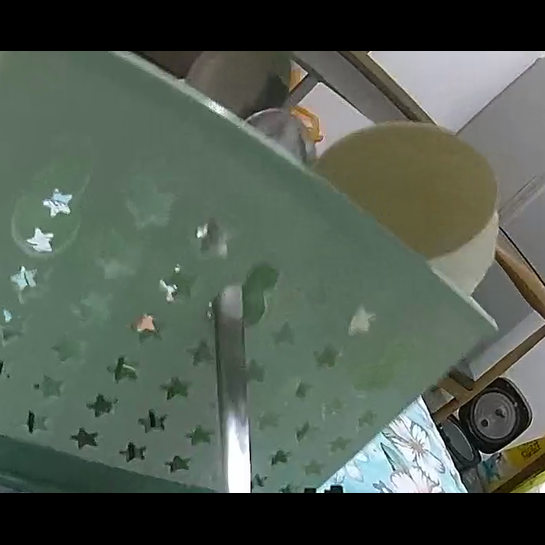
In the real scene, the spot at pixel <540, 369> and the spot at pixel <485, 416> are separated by 0.6 m, point to point.
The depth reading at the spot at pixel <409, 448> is 0.3 m.
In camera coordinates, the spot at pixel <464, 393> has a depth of 1.1 m.
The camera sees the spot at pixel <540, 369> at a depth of 1.9 m.
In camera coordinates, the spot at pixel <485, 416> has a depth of 1.5 m.
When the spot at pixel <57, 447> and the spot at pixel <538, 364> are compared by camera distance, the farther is the spot at pixel <538, 364>.
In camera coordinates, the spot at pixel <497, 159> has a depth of 1.8 m.
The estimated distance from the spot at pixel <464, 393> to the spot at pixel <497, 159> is 1.1 m.
